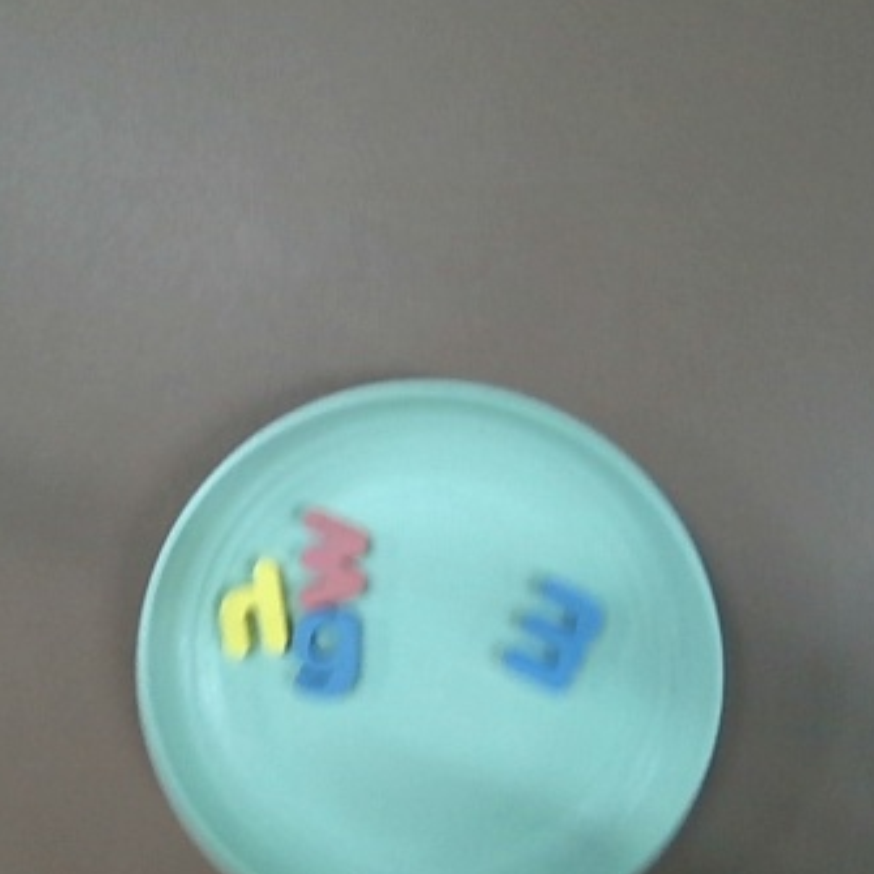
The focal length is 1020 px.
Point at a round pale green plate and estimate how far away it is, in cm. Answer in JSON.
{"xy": [426, 812], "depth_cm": 37.5}
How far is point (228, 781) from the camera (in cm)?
37.6
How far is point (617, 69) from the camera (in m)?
0.34
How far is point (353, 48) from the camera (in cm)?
34.4
